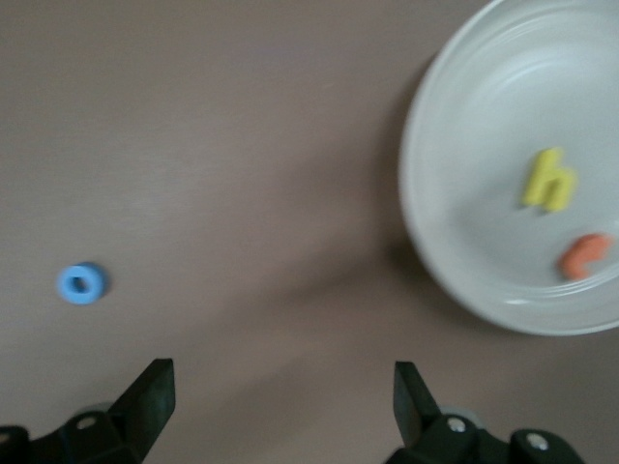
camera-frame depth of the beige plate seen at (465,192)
around 22.2 cm
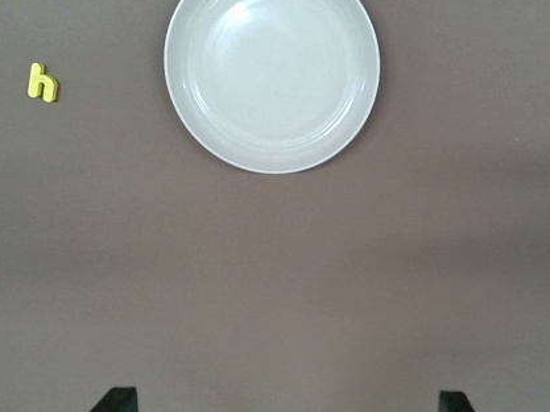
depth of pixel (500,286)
around 55.3 cm
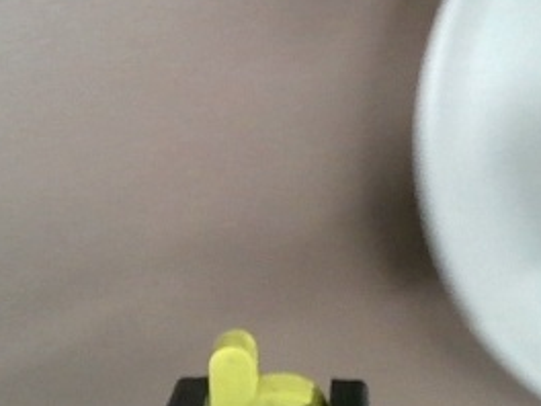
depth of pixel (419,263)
around 24.2 cm
